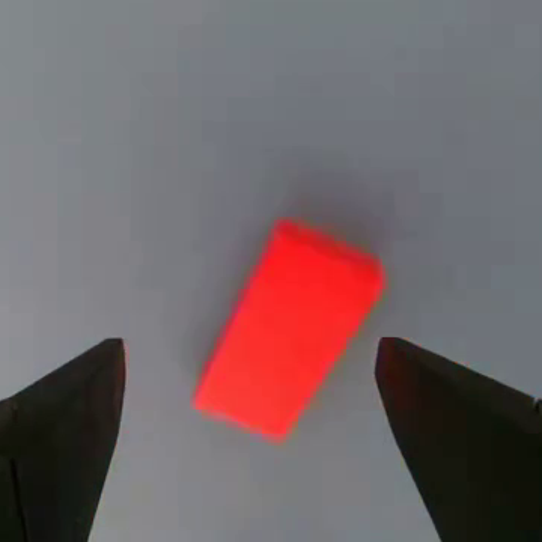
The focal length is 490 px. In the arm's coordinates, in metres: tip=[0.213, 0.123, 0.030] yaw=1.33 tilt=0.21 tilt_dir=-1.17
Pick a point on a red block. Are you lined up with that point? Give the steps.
Red block: at (313, 288)
Going straight down, the gripper lands at: (259, 303)
Offset right in the image ~ 0.014 m
Offset up in the image ~ 0.006 m
Image right, in the arm's axes = (cos(yaw), sin(yaw)) = (cos(1.33), sin(1.33)) = (0.238, 0.971)
Image up, in the arm's axes = (-sin(yaw), cos(yaw)) = (-0.971, 0.238)
Move = offset right * image right + offset up * image up = 0.014 * (0.238, 0.971) + 0.006 * (-0.971, 0.238) = (-0.002, 0.015) m
New position = tip + move = (0.213, 0.123) + (-0.002, 0.015) = (0.211, 0.138) m
Length of the move = sqrt((-0.002)**2 + 0.015**2) = 0.015 m
Lined up (within 0.02 m)? 0.015 < 0.02, so yes
